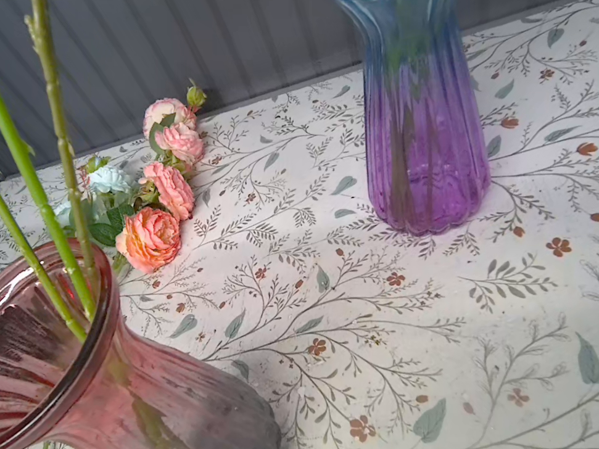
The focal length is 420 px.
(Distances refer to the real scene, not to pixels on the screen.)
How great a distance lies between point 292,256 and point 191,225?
0.16 meters

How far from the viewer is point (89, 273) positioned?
0.17 meters

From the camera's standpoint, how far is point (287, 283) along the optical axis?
1.362 feet

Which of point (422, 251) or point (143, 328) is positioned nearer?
point (422, 251)

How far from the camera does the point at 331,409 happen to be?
32.3 cm

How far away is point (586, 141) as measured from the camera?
0.40 meters

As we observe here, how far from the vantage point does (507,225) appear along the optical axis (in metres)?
0.38

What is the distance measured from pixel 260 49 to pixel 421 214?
0.39 m

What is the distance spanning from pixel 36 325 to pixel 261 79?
541 millimetres

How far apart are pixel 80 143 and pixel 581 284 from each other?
2.646 ft

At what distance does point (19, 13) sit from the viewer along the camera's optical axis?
2.019 ft

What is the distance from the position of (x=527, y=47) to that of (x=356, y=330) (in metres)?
0.38

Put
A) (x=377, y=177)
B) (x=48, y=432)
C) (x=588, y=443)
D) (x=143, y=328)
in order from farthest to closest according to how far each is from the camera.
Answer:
(x=143, y=328) > (x=377, y=177) > (x=588, y=443) > (x=48, y=432)

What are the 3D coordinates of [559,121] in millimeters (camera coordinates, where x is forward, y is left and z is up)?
(428, -247, 90)

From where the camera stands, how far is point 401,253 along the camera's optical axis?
39.3 centimetres

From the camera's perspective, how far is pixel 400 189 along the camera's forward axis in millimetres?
362

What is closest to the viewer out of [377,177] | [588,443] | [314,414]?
[588,443]

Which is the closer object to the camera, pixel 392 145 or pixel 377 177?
pixel 392 145

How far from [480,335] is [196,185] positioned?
394 millimetres

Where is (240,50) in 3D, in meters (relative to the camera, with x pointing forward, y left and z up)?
(0.641, 0.091, 0.241)

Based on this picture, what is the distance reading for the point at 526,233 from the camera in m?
0.36

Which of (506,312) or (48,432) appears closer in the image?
(48,432)

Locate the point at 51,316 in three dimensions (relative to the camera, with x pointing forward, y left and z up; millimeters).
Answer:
(207, 132, -46)
